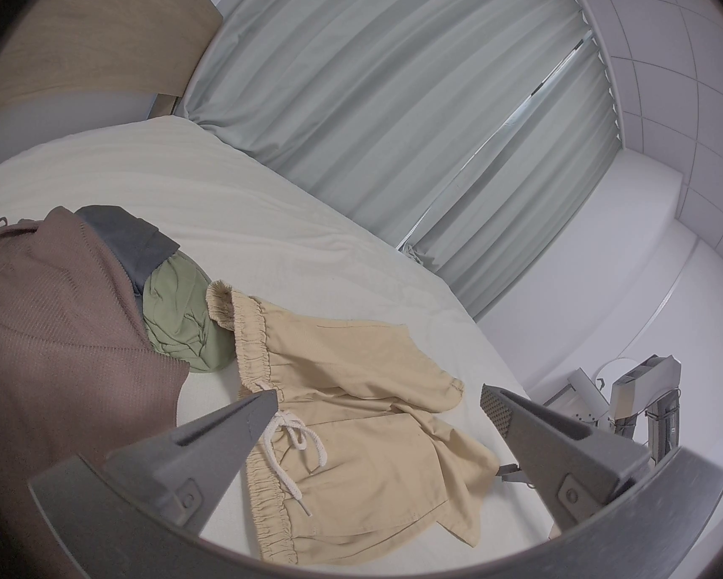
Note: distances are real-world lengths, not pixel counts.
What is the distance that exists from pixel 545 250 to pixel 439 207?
140.0cm

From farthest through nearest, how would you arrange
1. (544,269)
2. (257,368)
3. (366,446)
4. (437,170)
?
(544,269)
(437,170)
(366,446)
(257,368)

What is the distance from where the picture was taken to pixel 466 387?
1.751 ft

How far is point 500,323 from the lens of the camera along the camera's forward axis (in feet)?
6.407

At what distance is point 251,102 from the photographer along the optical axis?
70.7cm

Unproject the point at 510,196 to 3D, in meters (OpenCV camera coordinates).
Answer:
(1.062, -0.669, 1.286)

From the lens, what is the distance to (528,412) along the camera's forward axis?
0.058 m

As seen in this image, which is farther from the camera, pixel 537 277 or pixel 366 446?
pixel 537 277

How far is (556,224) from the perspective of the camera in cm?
152.3

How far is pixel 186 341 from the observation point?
0.183 meters

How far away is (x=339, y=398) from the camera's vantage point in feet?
0.868

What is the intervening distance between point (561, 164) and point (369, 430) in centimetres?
214.7

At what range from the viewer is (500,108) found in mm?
894

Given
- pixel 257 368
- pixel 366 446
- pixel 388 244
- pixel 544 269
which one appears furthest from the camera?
pixel 544 269

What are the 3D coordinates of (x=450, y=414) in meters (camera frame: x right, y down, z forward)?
(0.186, 0.266, 0.405)

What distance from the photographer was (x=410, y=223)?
131.2cm

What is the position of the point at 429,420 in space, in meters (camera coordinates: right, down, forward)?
(0.111, 0.222, 0.326)

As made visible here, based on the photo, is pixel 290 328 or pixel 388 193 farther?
pixel 388 193

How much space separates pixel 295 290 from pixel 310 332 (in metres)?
0.193

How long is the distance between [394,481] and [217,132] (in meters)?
1.266

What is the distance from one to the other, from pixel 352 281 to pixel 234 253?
0.309m

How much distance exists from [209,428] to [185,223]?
0.397 metres
